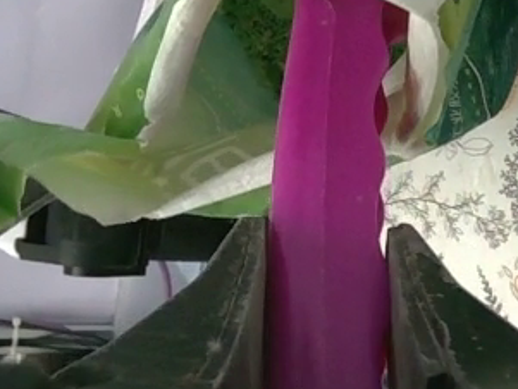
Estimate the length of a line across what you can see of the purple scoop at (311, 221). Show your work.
Actual span ≈ 2.0 cm
Opposite edges: (271, 223), (383, 220)
Span in the image = √((383 − 271)² + (223 − 220)²) = 112 px
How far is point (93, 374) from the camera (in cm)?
7.4
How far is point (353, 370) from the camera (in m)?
0.115
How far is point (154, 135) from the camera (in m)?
0.197
